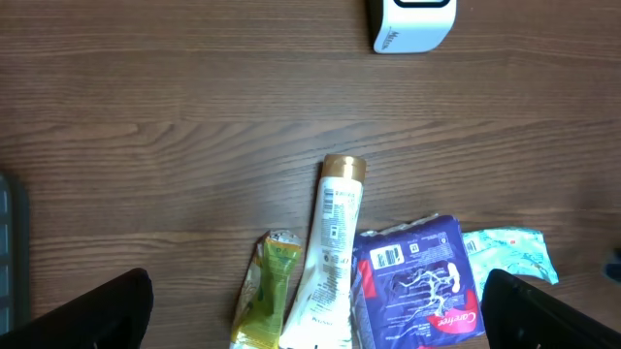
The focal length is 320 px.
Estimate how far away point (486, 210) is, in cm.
40.3
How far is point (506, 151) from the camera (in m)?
0.417
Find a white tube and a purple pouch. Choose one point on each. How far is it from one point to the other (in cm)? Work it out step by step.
White tube: pixel (317, 328), depth ≈ 31.4 cm
Purple pouch: pixel (417, 309), depth ≈ 30.8 cm
Gap across the image ≈ 10.0 cm
Depth gap = 31.4 - 30.8 = 0.6 cm
Straight-line distance = √(gap across the image² + depth gap²) = √(10.0² + 0.6²) = 10.0 cm
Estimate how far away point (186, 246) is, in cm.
34.8
